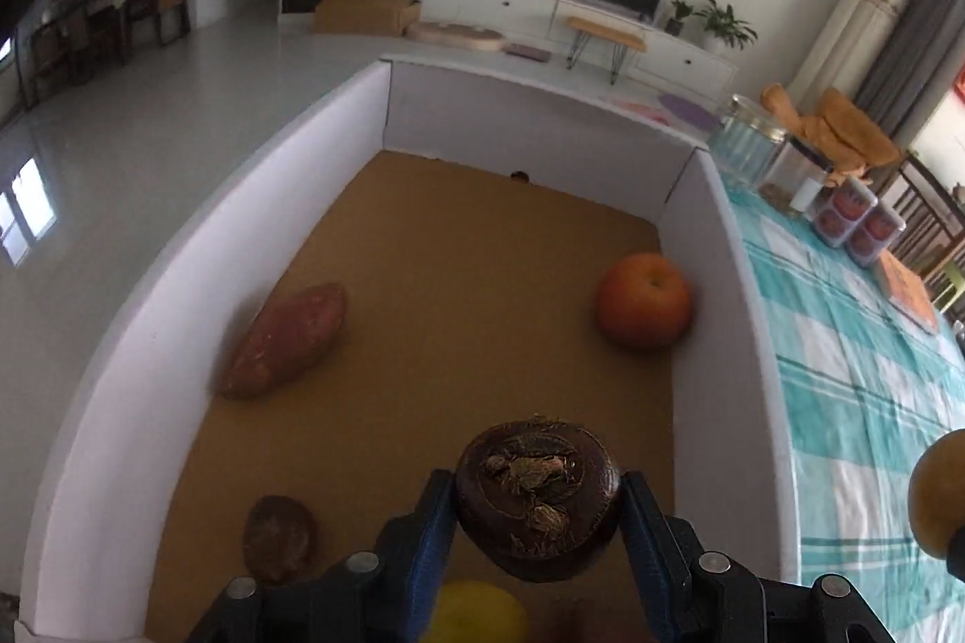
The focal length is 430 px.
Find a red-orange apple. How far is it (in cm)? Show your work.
Pixel: (644, 299)
Endpoints: (608, 269), (679, 339)
Span in the image = sqrt((679 - 608)**2 + (339 - 269)**2) = 100 px
Physical span ~ 6.5 cm
Depth = focal length * physical span / span in the image = 430 * 6.5 / 100 = 27.9 cm
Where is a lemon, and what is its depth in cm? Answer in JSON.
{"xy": [473, 632], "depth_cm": 14.4}
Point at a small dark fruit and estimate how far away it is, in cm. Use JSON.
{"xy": [279, 537], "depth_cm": 15.4}
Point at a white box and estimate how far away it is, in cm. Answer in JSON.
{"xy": [718, 329], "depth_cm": 23.6}
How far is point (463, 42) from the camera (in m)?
1.824
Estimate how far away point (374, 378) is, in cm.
23.0
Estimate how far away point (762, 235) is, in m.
0.463
